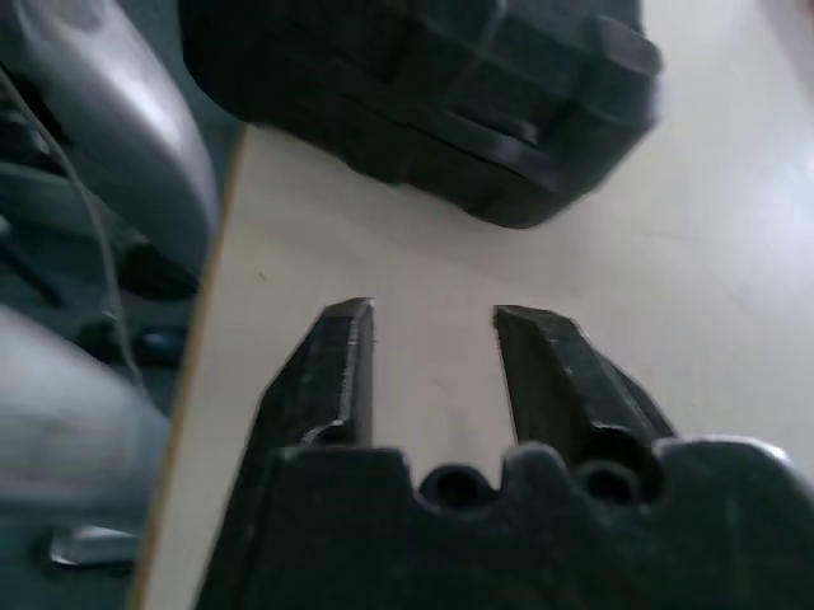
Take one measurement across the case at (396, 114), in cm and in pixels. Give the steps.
Actual span ≈ 12.7 cm
Opposite edges: (234, 114), (655, 114)
Span in the image = 655 − 234 = 421 px
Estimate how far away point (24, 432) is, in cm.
26.5
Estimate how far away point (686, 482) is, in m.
0.056
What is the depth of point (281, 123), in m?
0.157
